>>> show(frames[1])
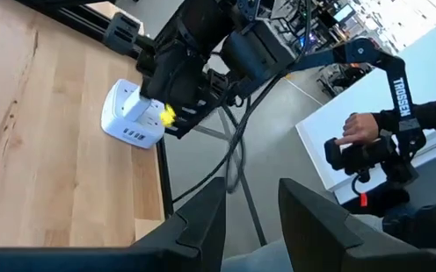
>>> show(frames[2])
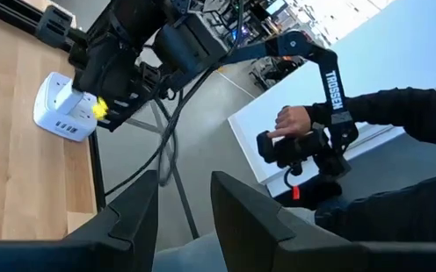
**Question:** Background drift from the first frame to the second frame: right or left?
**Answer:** Left

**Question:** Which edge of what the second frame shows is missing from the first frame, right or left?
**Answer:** Right

